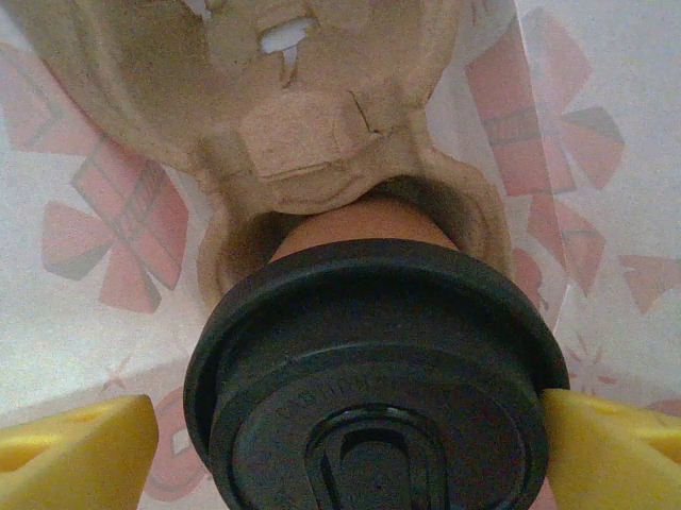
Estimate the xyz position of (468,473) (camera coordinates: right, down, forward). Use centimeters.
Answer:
(2.8, 4.8, 9.0)

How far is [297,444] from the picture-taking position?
8.9 cm

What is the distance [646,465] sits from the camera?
0.062 m

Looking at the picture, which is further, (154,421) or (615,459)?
(154,421)

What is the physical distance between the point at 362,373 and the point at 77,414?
0.056m

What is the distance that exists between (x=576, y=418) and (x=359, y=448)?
0.043m

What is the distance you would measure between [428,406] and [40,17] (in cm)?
12.7

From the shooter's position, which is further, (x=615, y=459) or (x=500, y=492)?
(x=500, y=492)

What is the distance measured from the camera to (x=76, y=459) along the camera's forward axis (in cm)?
6.7

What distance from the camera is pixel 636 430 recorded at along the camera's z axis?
70mm

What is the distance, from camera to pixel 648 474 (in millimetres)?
61

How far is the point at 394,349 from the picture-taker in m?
0.076

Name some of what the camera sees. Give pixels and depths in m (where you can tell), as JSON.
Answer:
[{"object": "brown pulp tray", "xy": [286, 128]}, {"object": "takeout coffee", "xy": [374, 361], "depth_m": 0.078}]

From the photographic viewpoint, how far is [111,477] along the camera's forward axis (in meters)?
0.077

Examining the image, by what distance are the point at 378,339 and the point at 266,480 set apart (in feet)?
0.156

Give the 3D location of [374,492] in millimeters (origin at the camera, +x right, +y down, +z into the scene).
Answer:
(7, 52, 90)

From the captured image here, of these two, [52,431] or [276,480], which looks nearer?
[52,431]

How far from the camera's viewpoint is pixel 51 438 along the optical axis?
7.1 centimetres
